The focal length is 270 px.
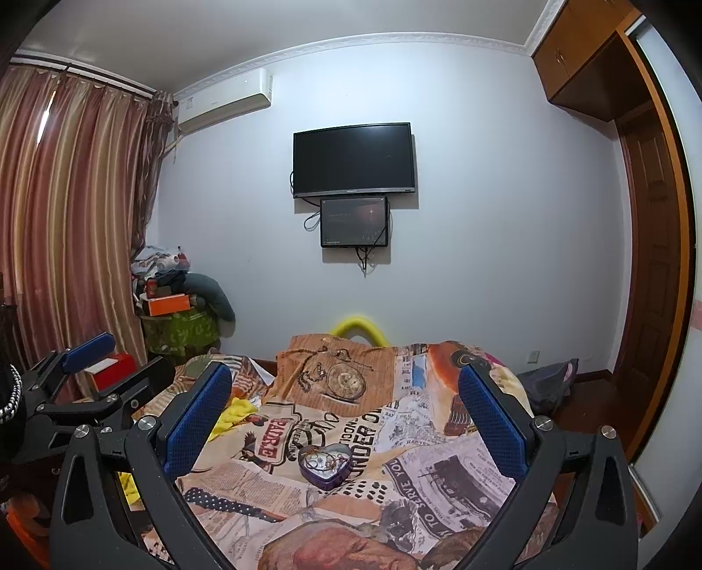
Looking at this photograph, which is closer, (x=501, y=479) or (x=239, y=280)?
(x=501, y=479)

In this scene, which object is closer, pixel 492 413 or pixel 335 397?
pixel 492 413

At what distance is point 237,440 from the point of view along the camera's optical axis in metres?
0.488

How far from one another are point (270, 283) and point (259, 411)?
117.5 centimetres

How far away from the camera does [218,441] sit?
0.490m

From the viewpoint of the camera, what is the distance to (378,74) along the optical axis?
1.381m

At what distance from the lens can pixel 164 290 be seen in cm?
148.1

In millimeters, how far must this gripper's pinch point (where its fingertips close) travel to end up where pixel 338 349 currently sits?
843

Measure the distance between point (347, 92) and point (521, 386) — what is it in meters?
1.872

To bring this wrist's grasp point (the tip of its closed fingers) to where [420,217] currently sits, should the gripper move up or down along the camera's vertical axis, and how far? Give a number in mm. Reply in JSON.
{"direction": "up", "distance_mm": 464}

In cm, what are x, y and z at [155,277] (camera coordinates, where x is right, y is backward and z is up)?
(-126.9, -152.2, 8.4)

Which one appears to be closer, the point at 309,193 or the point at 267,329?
the point at 309,193

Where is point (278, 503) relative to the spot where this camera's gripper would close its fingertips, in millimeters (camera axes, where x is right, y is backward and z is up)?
(-105, -205, -314)

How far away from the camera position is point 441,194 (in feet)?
4.758

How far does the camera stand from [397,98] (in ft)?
4.573

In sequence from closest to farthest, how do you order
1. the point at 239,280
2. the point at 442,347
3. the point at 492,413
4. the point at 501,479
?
the point at 492,413 → the point at 501,479 → the point at 442,347 → the point at 239,280

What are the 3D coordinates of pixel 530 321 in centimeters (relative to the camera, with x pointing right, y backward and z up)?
(121.5, -143.7, -20.3)

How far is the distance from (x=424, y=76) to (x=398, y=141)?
59.9 centimetres

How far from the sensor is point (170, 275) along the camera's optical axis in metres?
1.499

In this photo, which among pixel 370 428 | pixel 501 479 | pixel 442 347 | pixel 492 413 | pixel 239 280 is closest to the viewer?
pixel 492 413

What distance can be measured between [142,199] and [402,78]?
2172 millimetres

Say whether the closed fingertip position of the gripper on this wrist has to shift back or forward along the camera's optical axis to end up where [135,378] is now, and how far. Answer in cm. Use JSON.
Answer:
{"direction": "back", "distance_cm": 1.9}

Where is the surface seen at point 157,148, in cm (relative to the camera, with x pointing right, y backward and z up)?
(-160.0, -170.1, 122.4)

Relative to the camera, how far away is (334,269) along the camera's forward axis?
5.474 ft

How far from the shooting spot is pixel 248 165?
1684 millimetres

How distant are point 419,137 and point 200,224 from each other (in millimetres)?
1670

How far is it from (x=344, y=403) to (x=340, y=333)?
3.101 feet
